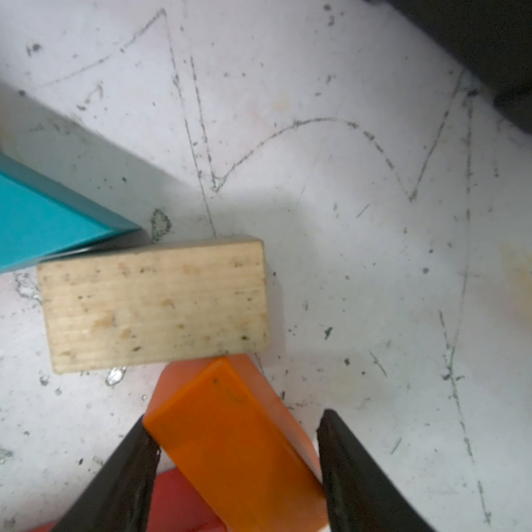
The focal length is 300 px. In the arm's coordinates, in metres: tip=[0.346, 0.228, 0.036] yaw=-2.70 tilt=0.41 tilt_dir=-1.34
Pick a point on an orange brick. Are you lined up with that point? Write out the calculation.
Orange brick: pixel (227, 464)
Where the gripper would land: (235, 432)
Error right in the picture ≈ -0.004 m
Error up in the picture ≈ -0.004 m
Picture right, in the arm's axes = (cos(yaw), sin(yaw)) = (cos(-2.70), sin(-2.70)) = (-0.904, -0.427)
Picture up, in the arm's axes = (-sin(yaw), cos(yaw)) = (0.427, -0.904)
Move = error right × picture right + error up × picture up = -0.004 × (-0.904, -0.427) + (-0.004) × (0.427, -0.904) = (0.002, 0.005) m
Target = tip + move = (0.346, 0.228) + (0.002, 0.005) = (0.348, 0.233) m
Distance to move = √(0.002² + 0.005²) = 0.005 m
Lined up (within 0.02 m)? 0.005 < 0.02, so yes
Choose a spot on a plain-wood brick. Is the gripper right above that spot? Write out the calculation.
Plain-wood brick: pixel (154, 306)
Where the gripper would land: (235, 432)
Error right in the picture ≈ -0.023 m
Error up in the picture ≈ 0.041 m
Picture right, in the arm's axes = (cos(yaw), sin(yaw)) = (cos(-2.70), sin(-2.70)) = (-0.904, -0.427)
Picture up, in the arm's axes = (-sin(yaw), cos(yaw)) = (0.427, -0.904)
Move = error right × picture right + error up × picture up = -0.023 × (-0.904, -0.427) + 0.041 × (0.427, -0.904) = (0.038, -0.027) m
Target = tip + move = (0.346, 0.228) + (0.038, -0.027) = (0.384, 0.201) m
Distance to move = √(0.038² + (-0.027)²) = 0.047 m
Lined up (within 0.02 m)? 0.047 ≥ 0.02, so no
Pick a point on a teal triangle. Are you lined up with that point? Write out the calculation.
Teal triangle: pixel (5, 207)
Where the gripper would land: (235, 432)
Error right in the picture ≈ -0.059 m
Error up in the picture ≈ 0.064 m
Picture right, in the arm's axes = (cos(yaw), sin(yaw)) = (cos(-2.70), sin(-2.70)) = (-0.904, -0.427)
Picture up, in the arm's axes = (-sin(yaw), cos(yaw)) = (0.427, -0.904)
Move = error right × picture right + error up × picture up = -0.059 × (-0.904, -0.427) + 0.064 × (0.427, -0.904) = (0.081, -0.033) m
Target = tip + move = (0.346, 0.228) + (0.081, -0.033) = (0.427, 0.195) m
Distance to move = √(0.081² + (-0.033)²) = 0.087 m
Lined up (within 0.02 m)? 0.087 ≥ 0.02, so no
